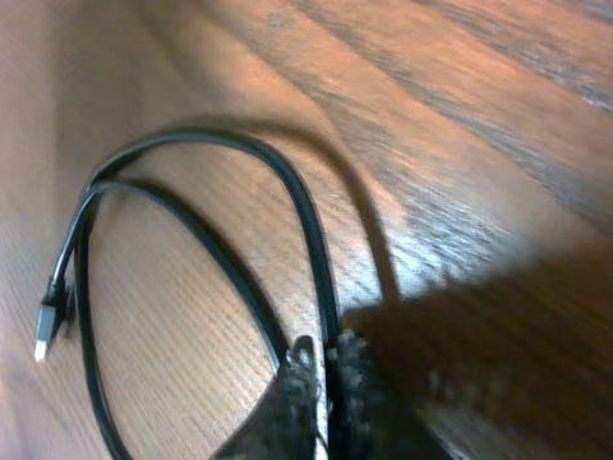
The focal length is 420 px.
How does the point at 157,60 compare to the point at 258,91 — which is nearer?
the point at 258,91

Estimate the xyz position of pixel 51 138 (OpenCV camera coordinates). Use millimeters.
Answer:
(-110, -39, 183)

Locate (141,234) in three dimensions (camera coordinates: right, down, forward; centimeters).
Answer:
(-5.7, 0.2, 14.6)

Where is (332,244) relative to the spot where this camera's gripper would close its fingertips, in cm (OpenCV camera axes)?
(0.2, -3.1, 0.1)

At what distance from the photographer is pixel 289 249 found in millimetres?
105

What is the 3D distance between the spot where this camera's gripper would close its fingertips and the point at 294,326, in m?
0.02

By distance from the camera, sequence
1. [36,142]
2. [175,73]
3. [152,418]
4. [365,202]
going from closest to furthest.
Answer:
[365,202]
[175,73]
[152,418]
[36,142]

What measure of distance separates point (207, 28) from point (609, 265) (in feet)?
0.36

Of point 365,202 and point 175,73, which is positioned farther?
point 175,73

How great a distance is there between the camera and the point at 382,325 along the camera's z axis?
90 mm

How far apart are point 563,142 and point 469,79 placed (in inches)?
0.78

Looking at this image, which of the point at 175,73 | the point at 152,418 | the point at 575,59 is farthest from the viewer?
the point at 152,418

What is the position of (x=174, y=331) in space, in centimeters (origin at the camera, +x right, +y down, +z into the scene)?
(-4.4, 3.4, 14.1)

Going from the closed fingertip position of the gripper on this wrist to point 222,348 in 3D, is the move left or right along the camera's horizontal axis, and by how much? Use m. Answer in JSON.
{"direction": "left", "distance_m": 0.029}

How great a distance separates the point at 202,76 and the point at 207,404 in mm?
100

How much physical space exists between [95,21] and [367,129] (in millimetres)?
121

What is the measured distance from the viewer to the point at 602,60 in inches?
2.40

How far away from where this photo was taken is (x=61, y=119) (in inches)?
6.88

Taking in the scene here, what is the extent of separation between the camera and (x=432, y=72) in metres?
0.08

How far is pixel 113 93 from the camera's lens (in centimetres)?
14.8

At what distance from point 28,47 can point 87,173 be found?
7.3 centimetres

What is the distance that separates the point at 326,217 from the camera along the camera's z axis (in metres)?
0.10

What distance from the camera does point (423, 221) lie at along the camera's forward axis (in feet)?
0.27

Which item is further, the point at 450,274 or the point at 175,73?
the point at 175,73

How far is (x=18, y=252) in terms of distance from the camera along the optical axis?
0.730ft

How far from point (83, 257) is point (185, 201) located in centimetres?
7.5

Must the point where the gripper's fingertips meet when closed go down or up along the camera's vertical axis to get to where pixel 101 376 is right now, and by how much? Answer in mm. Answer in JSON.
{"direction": "down", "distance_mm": 27}
